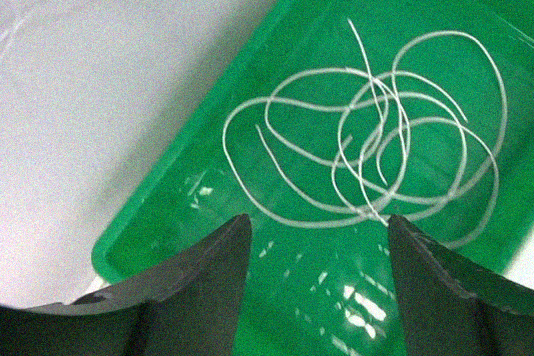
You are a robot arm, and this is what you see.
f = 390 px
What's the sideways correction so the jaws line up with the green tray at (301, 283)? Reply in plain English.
0.5 centimeters left to line up with the green tray at (301, 283).
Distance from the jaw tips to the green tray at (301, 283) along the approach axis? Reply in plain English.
Around 5.9 centimeters forward.
